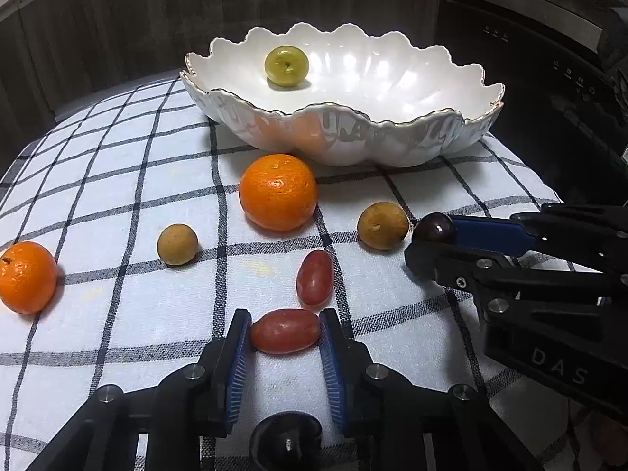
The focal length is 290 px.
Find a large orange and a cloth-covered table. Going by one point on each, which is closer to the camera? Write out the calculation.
Large orange: at (277, 191), depth ≈ 14.8 cm
Cloth-covered table: at (97, 186), depth ≈ 20.3 cm
Comparison: 14.8 < 20.3
Answer: large orange
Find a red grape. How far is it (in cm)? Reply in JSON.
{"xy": [285, 331], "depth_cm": 11.4}
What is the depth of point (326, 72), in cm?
31.0
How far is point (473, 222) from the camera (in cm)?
12.9
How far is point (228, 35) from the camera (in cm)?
51.4
